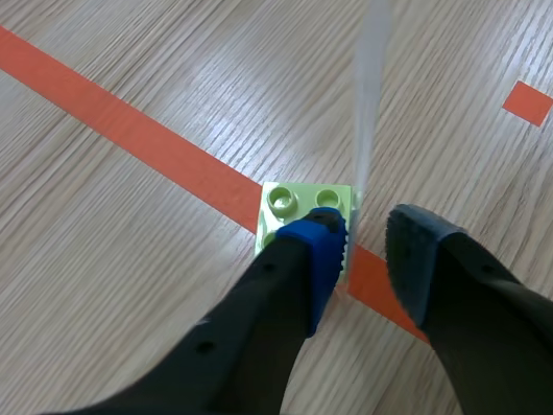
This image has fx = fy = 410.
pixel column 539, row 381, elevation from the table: 8.3 centimetres
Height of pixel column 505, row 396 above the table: 7.1 centimetres
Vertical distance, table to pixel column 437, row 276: 4.7 centimetres
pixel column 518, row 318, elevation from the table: 8.0 centimetres
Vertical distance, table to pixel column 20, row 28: 0.0 centimetres
